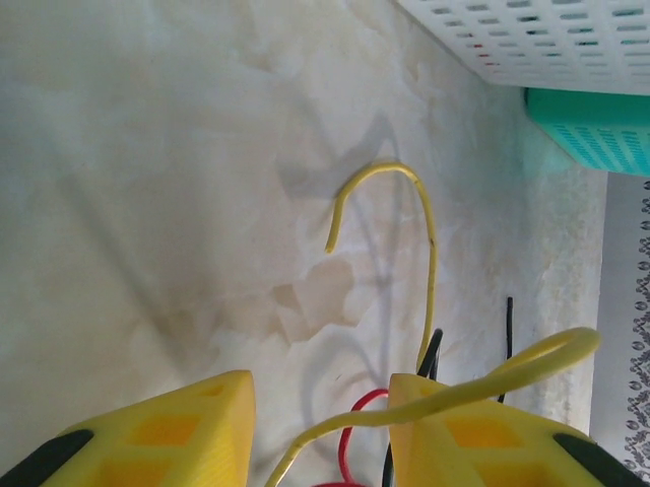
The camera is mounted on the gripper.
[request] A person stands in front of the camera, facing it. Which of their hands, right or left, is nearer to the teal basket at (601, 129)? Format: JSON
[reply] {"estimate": "left"}
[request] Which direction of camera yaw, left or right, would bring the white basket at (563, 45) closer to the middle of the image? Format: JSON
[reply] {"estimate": "right"}
